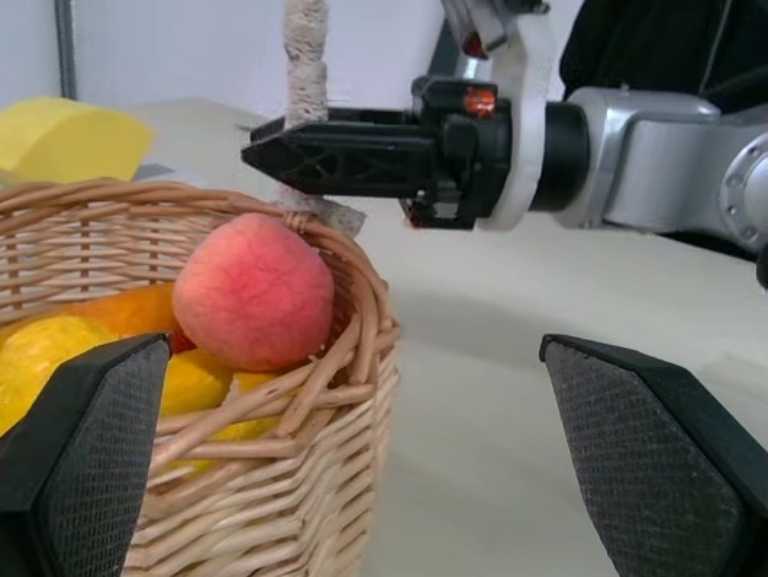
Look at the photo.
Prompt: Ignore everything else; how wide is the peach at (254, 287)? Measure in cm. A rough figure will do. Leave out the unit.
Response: 6

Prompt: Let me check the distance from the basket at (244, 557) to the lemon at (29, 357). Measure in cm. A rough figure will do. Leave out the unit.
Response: 10

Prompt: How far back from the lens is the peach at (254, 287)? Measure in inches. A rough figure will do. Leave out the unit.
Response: 8

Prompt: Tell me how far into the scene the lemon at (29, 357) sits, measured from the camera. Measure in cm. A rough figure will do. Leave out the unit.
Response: 19

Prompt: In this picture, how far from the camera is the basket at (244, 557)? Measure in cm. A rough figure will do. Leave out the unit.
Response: 14

